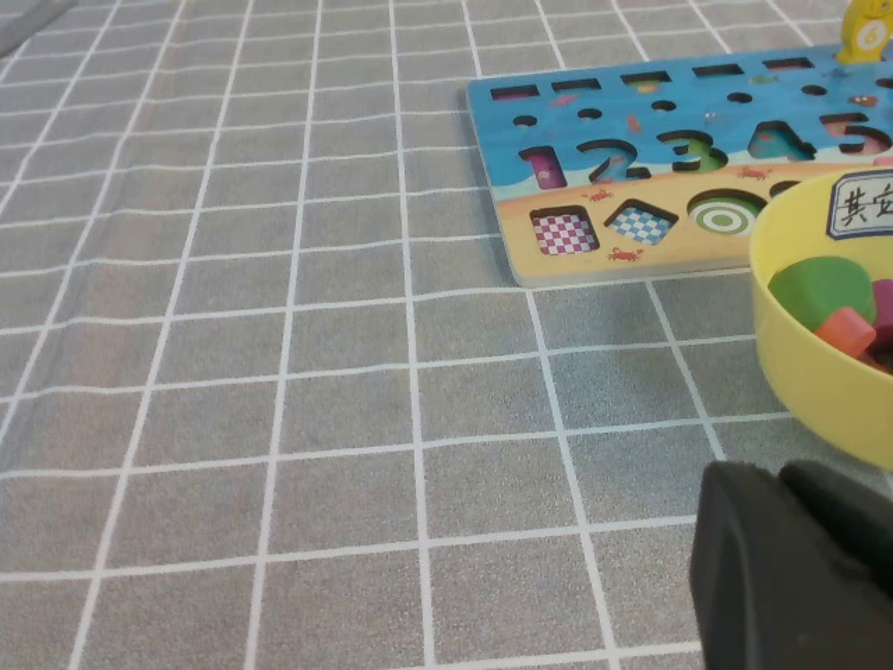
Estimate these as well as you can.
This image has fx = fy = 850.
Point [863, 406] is 3 cm above the table.
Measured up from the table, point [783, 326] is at 4 cm.
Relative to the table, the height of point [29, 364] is 0 cm.
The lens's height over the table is 21 cm.
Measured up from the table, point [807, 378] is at 3 cm.
